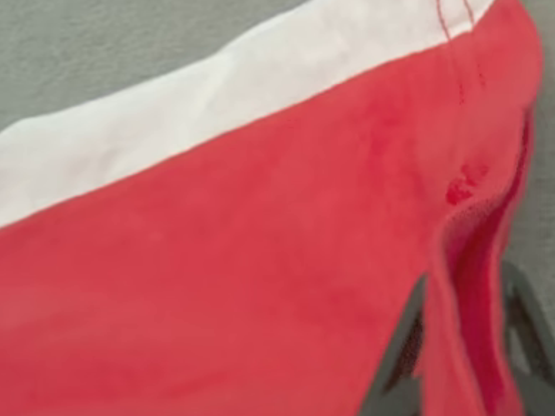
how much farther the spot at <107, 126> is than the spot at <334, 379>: 7.3cm.
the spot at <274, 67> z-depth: 16.7cm.
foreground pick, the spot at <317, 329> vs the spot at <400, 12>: The spot at <317, 329>.
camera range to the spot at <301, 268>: 13.0cm.
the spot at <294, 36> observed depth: 16.9cm.
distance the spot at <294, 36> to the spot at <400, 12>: 2.6cm.
